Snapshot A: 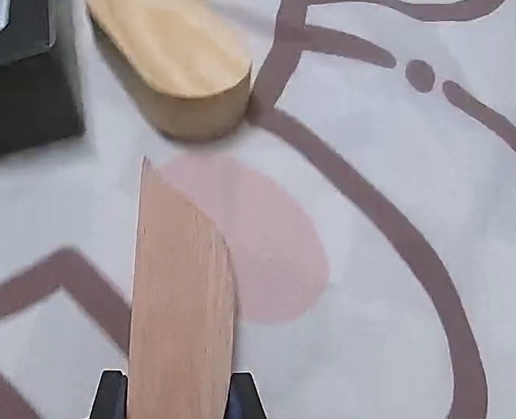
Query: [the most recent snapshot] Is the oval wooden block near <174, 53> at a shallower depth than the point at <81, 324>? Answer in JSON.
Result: {"estimate": false}
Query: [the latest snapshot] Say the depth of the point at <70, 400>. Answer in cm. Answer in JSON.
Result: {"estimate_cm": 10.8}
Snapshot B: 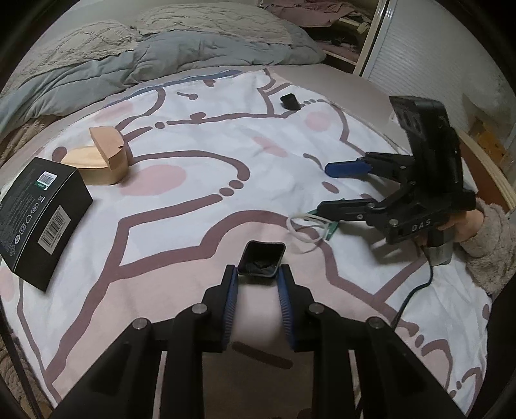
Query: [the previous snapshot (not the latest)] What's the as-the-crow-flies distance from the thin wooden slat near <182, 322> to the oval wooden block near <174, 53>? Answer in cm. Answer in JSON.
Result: {"estimate_cm": 8.7}
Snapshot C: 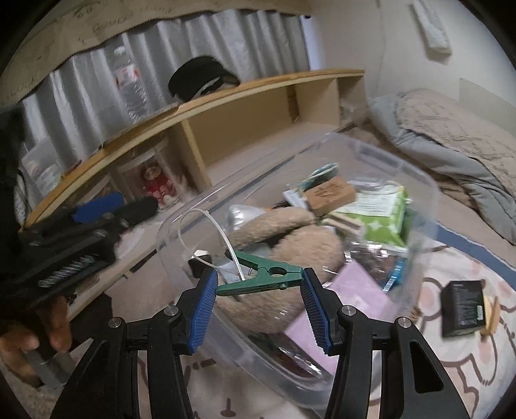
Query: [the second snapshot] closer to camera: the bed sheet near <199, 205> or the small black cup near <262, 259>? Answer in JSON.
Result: {"estimate": "small black cup"}
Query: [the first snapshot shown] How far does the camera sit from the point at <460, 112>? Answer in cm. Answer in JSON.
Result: {"estimate_cm": 16.9}
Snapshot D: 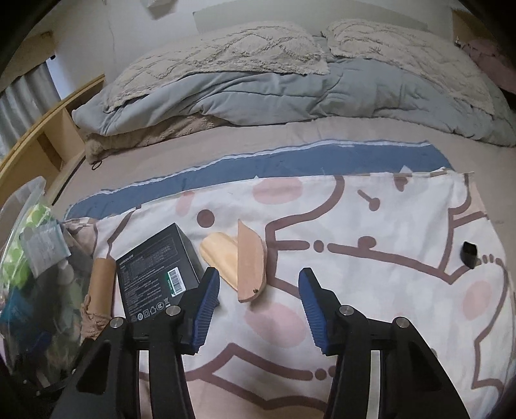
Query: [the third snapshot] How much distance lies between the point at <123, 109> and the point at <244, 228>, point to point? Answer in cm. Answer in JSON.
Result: {"estimate_cm": 68.0}
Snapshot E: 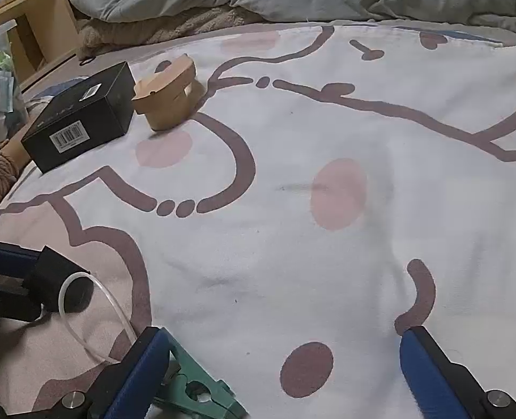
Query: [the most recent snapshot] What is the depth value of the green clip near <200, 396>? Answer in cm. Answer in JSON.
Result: {"estimate_cm": 9.6}
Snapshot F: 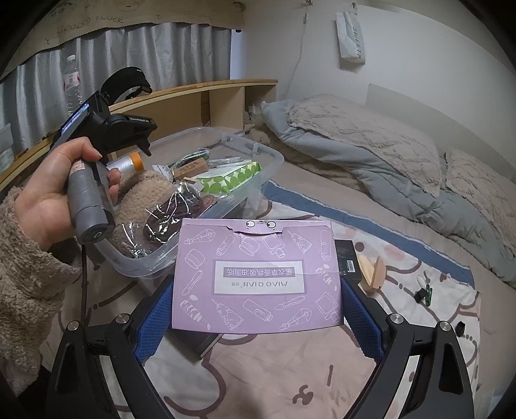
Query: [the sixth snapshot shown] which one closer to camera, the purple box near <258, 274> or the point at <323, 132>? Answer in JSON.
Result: {"estimate": "purple box near <258, 274>"}
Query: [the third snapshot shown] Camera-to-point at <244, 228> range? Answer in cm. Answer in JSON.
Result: {"estimate_cm": 21.8}
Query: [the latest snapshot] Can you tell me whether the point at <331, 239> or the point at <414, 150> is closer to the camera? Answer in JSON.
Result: {"estimate": "point at <331, 239>"}
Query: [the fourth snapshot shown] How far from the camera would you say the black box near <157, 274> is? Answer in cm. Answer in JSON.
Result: {"estimate_cm": 18.3}
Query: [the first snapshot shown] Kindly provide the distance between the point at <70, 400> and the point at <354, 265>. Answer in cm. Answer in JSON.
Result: {"estimate_cm": 8.6}
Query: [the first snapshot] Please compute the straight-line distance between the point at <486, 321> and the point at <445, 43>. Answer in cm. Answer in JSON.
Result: {"estimate_cm": 11.4}
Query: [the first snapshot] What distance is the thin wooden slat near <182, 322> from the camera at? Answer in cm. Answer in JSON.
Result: {"estimate_cm": 11.8}
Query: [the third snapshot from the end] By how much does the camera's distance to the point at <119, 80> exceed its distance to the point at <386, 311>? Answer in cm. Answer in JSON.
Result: {"estimate_cm": 23.1}
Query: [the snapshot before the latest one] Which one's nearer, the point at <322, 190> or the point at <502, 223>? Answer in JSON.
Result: {"estimate": "point at <502, 223>"}
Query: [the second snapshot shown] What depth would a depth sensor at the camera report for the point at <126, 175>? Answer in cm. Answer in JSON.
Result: {"estimate_cm": 16.4}
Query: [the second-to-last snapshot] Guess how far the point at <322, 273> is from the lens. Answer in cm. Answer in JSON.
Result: {"estimate_cm": 12.1}
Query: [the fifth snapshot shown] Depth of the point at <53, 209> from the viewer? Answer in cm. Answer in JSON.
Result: {"estimate_cm": 21.3}
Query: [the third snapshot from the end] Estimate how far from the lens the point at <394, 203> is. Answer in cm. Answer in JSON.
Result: {"estimate_cm": 21.8}
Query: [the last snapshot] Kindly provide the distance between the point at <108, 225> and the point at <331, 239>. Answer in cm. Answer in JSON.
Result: {"estimate_cm": 16.0}
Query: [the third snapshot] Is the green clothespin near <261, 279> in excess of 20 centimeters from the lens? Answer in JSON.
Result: {"estimate": false}
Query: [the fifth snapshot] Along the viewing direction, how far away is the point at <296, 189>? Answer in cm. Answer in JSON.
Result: {"estimate_cm": 16.1}
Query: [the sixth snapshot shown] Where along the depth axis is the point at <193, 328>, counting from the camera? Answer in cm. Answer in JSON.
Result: {"estimate_cm": 9.0}
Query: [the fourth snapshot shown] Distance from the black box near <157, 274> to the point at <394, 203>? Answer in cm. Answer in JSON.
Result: {"estimate_cm": 29.4}
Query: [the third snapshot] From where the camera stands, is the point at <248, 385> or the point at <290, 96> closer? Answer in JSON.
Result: {"estimate": "point at <248, 385>"}
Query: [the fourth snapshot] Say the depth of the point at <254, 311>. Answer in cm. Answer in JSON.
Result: {"estimate_cm": 19.2}
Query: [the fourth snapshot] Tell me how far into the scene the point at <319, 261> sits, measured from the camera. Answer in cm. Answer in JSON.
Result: {"estimate_cm": 20.7}
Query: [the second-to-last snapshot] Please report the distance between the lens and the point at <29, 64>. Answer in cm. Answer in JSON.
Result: {"estimate_cm": 93.3}
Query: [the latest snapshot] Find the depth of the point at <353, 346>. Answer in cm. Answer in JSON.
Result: {"estimate_cm": 27.1}
